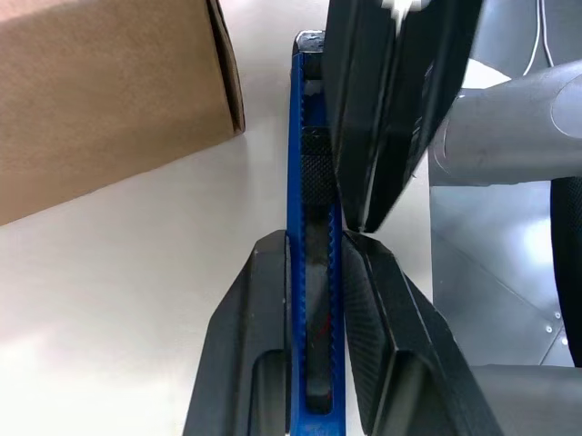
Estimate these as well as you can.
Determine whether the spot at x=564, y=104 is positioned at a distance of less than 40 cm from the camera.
Yes

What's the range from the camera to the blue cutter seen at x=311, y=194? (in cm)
9.9

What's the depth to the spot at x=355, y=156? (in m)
0.079

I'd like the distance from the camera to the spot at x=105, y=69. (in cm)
6.8

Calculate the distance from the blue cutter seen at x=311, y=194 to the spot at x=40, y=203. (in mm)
84

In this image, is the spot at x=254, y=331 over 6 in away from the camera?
No

